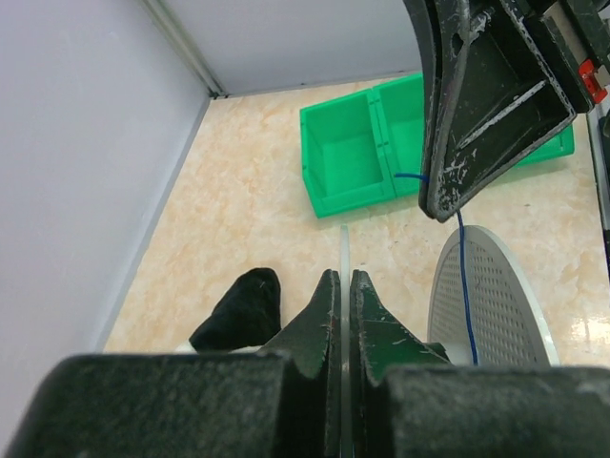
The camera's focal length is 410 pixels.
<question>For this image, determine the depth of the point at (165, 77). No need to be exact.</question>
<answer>around 850 mm</answer>
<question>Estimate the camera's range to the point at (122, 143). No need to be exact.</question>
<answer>around 760 mm</answer>
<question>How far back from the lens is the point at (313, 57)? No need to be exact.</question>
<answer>around 833 mm</answer>
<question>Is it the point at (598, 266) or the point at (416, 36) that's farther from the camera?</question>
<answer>the point at (598, 266)</answer>
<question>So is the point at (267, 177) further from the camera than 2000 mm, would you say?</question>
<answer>no</answer>
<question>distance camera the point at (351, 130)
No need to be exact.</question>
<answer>around 693 mm</answer>
